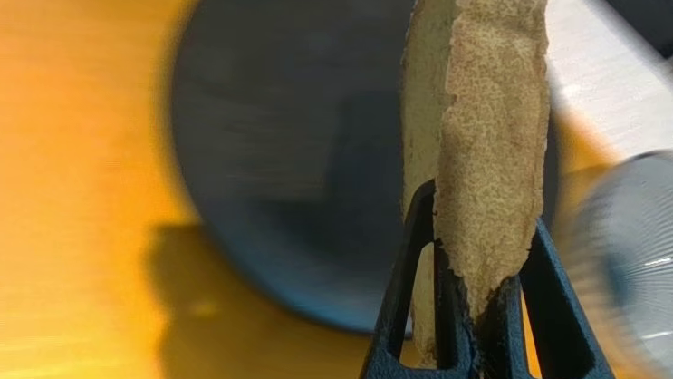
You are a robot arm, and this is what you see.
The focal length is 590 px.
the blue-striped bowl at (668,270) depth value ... 12 in
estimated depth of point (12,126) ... 10 in
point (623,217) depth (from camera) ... 12 in
